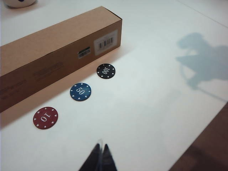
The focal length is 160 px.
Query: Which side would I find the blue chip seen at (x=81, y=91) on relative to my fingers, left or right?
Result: It's left for the blue chip seen at (x=81, y=91).
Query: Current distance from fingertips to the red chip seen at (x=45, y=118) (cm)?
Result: My estimate: 20.3 centimeters.
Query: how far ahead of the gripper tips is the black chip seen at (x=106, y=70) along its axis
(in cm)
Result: Still 24.1 centimeters.
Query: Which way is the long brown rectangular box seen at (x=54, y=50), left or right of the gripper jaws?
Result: Left, no doubt.
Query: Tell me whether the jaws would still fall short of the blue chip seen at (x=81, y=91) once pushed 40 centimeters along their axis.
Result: no
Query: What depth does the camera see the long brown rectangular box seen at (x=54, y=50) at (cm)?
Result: It's roughly 26.5 centimeters from the lens.
